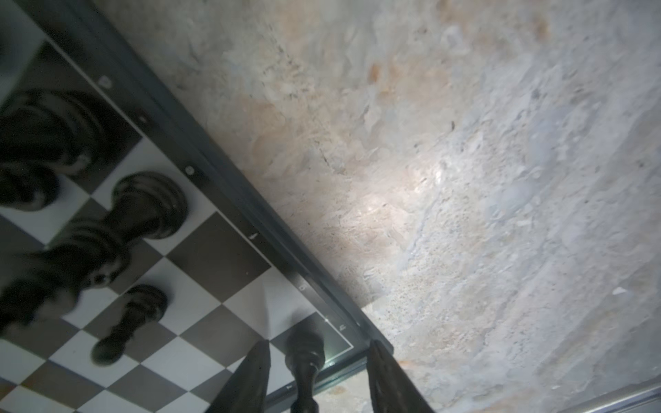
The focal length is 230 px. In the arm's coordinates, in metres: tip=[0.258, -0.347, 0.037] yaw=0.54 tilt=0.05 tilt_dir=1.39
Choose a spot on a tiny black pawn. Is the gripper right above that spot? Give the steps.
Tiny black pawn: at (145, 307)
Where the gripper would land: (315, 334)
Error right in the picture ≈ -0.063 m
Error up in the picture ≈ 0.023 m
Picture right, in the arm's axes = (cos(yaw), sin(yaw)) = (cos(0.54), sin(0.54)) = (0.858, 0.514)
Picture up, in the arm's axes = (-sin(yaw), cos(yaw)) = (-0.514, 0.858)
Move = error right × picture right + error up × picture up = -0.063 × (0.858, 0.514) + 0.023 × (-0.514, 0.858) = (-0.066, -0.013) m
New position = tip + move = (0.258, -0.347) + (-0.066, -0.013) = (0.192, -0.360) m
Distance to move = √((-0.066)² + (-0.013)²) = 0.067 m
Lined up (within 0.02 m)? 0.067 ≥ 0.02, so no
